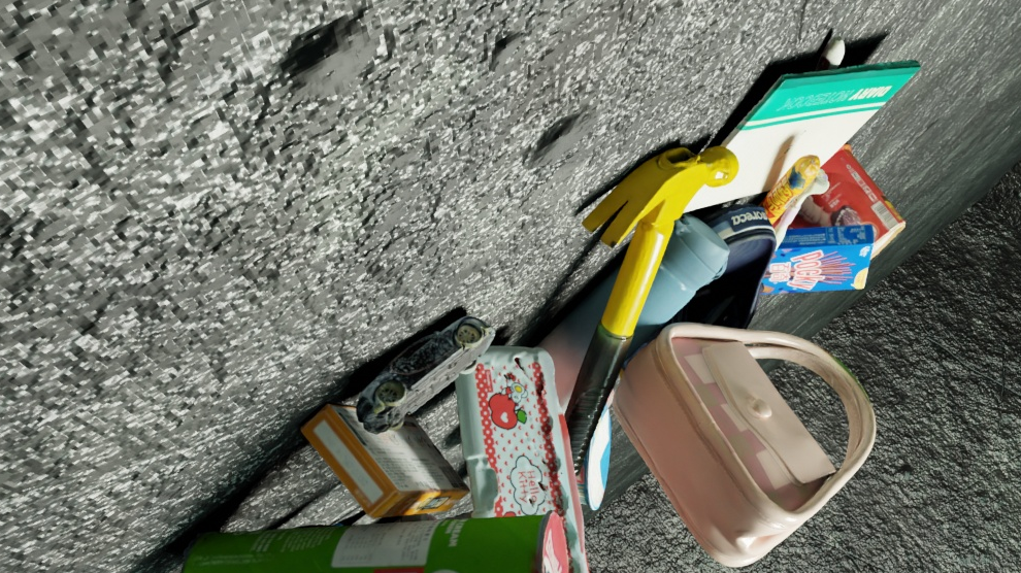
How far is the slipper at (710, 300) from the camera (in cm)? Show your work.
Opposite edges: (759, 206), (632, 351)
Physical size parallel to the image plane ≈ 18.3 cm
Size in the image = √((759 - 632)² + (351 - 206)²) = 193 px
Focal length ≈ 950 px
Depth = focal length · physical size / size in the image = 950 · 18.3 / 193 = 90.1 cm
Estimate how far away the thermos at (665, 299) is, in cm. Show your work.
Opposite edges: (555, 382), (725, 243)
Physical size parallel to the image plane ≈ 18.5 cm
Size in the image = √((725 - 555)² + (382 - 243)²) = 220 px
Depth = focal length · physical size / size in the image = 950 · 18.5 / 220 = 79.9 cm
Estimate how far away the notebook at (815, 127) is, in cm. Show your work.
Opposite edges: (686, 210), (918, 63)
Physical size parallel to the image plane ≈ 22.3 cm
Size in the image = √((918 - 686)² + (210 - 63)²) = 275 px
Depth = focal length · physical size / size in the image = 950 · 22.3 / 275 = 77.0 cm
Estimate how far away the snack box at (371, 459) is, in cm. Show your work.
Opposite edges: (331, 403), (420, 515)
Physical size parallel to the image plane ≈ 9.8 cm
Size in the image = √((420 - 331)² + (515 - 403)²) = 143 px
Depth = focal length · physical size / size in the image = 950 · 9.8 / 143 = 65.1 cm
